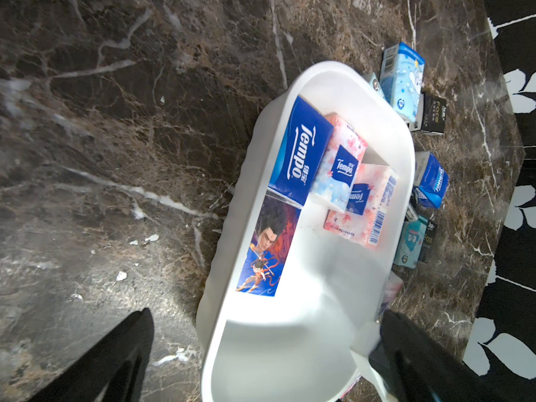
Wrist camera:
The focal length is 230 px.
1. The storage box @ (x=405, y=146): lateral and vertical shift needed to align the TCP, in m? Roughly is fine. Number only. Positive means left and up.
[-0.12, 0.03]
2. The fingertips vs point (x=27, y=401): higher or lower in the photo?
higher
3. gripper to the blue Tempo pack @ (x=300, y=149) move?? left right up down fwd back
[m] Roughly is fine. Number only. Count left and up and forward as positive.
[-0.02, 0.04, 0.11]
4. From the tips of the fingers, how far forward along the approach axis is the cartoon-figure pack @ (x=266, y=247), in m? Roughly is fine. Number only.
0.08
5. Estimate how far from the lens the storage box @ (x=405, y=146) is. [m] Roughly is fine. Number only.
0.21
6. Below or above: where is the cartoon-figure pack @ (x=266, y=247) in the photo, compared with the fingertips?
above
